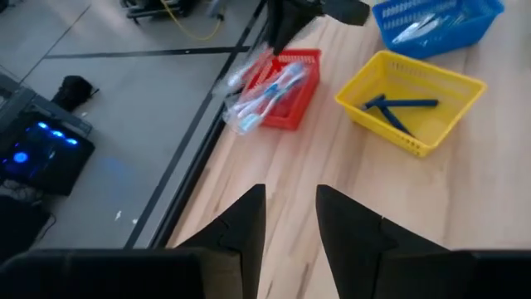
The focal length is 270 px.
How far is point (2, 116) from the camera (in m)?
1.78
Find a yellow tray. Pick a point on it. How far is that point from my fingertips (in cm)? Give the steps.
Where the fingertips would meet: at (292, 199), depth ~ 11.0 cm
Yellow tray: at (397, 75), depth ~ 41.6 cm
Forward = object depth - fingertip depth = 41.6 - 11.0 = 30.6 cm
Right of the fingertips ~ 19.1 cm
Down from the fingertips ~ -13.7 cm
Straight-line distance = sqrt(forward**2 + right**2 + down**2) = sqrt(30.6**2 + 19.1**2 + (-13.7)**2) = 38.6 cm
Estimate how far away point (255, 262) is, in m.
0.08
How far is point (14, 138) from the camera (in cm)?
180.9
